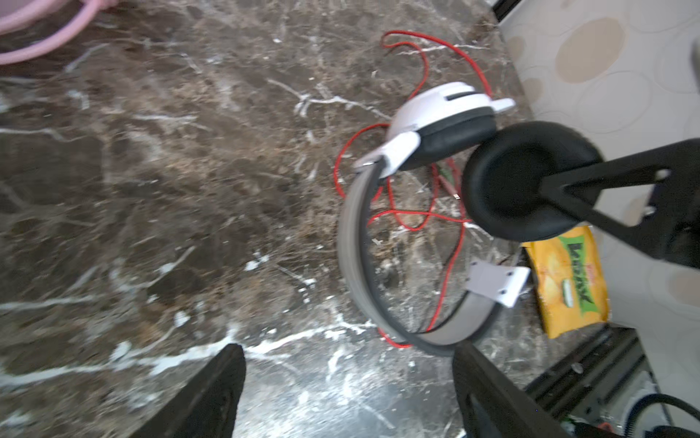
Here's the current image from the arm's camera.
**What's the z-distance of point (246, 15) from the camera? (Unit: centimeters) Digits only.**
28.8

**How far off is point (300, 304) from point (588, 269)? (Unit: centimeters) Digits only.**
50.6

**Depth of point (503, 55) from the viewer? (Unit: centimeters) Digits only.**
54.0

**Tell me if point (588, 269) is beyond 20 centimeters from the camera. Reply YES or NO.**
YES.

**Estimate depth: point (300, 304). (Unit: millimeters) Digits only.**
234

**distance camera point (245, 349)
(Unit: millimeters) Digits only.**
206

